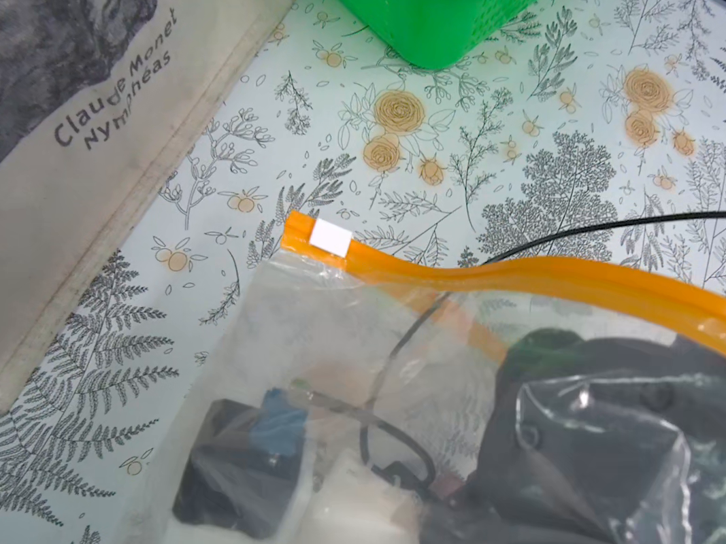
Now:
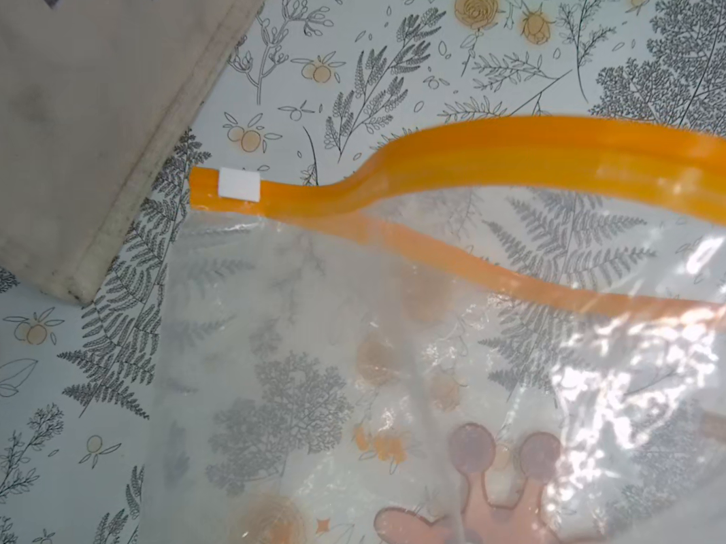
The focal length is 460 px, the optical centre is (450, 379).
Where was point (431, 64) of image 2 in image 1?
[343, 199]
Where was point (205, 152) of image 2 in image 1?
[133, 271]
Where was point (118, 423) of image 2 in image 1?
[27, 532]
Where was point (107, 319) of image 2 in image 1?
[23, 428]
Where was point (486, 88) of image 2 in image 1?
[391, 219]
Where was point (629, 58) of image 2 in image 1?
[507, 198]
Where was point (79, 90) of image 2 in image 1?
[14, 228]
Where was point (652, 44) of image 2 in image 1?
[525, 187]
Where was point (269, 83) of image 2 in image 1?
[197, 212]
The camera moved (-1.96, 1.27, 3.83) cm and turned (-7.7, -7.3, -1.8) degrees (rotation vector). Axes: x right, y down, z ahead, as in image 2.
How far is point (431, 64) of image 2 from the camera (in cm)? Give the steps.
Match in image 1: (343, 199)
Lens distortion: small, but non-square pixels can throw off triangulation
Depth ≈ 28.2 cm
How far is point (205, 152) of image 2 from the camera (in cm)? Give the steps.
Match in image 1: (133, 271)
Lens distortion: small, but non-square pixels can throw off triangulation
Depth ≈ 27.0 cm
